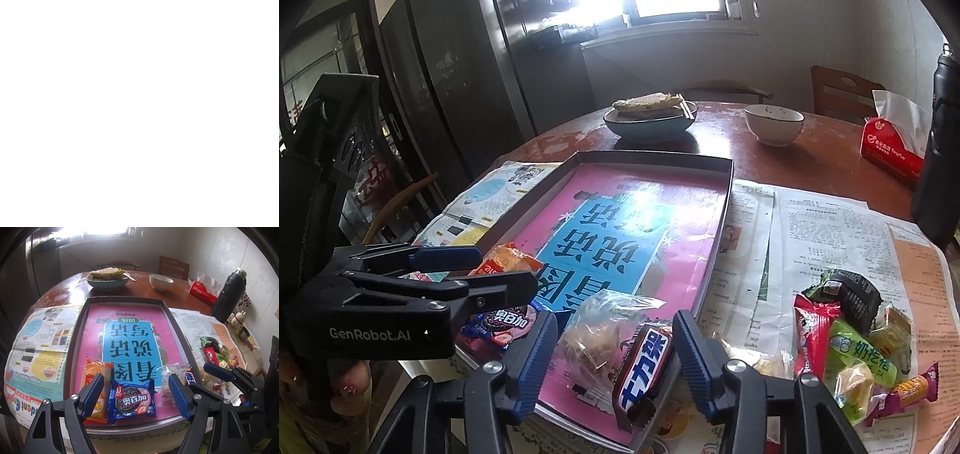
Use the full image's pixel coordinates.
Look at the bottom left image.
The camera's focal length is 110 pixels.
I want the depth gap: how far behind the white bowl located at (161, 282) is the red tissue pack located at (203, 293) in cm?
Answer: 7.0 centimeters
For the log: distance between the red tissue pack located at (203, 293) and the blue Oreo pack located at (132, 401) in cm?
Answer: 61.7 centimeters
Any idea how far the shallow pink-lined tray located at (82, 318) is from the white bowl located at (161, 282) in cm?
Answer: 35.3 centimeters
